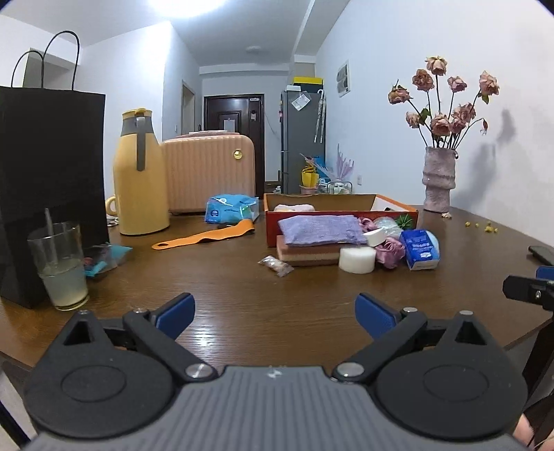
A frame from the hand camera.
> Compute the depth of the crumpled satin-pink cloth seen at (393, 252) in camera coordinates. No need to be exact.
389 millimeters
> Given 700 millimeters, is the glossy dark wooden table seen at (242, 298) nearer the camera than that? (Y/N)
Y
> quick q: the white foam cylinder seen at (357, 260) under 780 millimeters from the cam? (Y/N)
Y
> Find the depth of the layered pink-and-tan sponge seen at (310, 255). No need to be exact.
406 millimeters
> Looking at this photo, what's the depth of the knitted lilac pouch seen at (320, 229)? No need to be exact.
411 millimeters
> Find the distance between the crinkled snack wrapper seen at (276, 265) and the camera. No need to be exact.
386 millimeters
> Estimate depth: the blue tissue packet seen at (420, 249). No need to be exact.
384 millimeters
